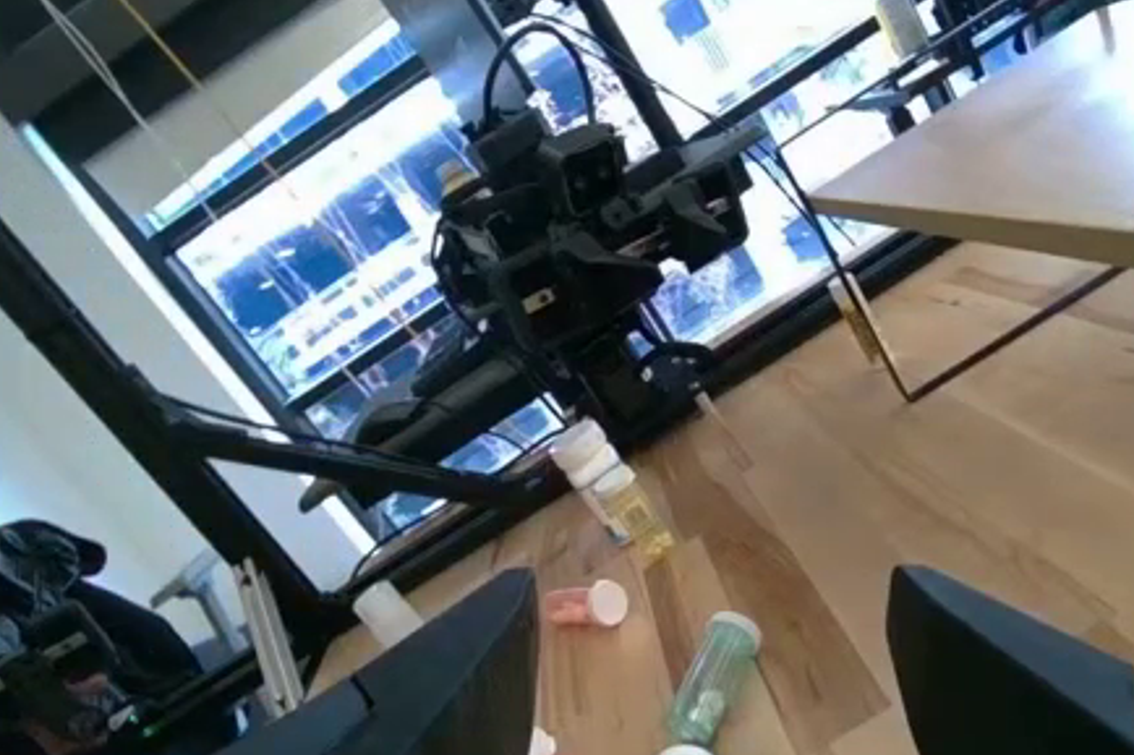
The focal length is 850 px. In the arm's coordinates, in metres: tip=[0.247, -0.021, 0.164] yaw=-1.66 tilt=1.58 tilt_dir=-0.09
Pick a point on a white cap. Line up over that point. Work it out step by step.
White cap: at (738, 620)
Spot straight below the gripper: below the picture
Offset right in the picture ≈ -0.052 m
Offset up in the picture ≈ 0.260 m
Picture right, in the arm's axes = (cos(yaw), sin(yaw)) = (cos(-1.66), sin(-1.66)) = (-0.089, -0.996)
Picture up, in the arm's axes = (-sin(yaw), cos(yaw)) = (0.996, -0.089)
Move = offset right × picture right + offset up × picture up = -0.052 × (-0.089, -0.996) + 0.260 × (0.996, -0.089) = (0.264, 0.029) m
New position = tip + move = (0.247, -0.021) + (0.264, 0.029) = (0.511, 0.008) m
Distance to move = √(0.264² + 0.029²) = 0.266 m
Lined up to begin with (within 0.02 m)? 0.266 ≥ 0.02, so no
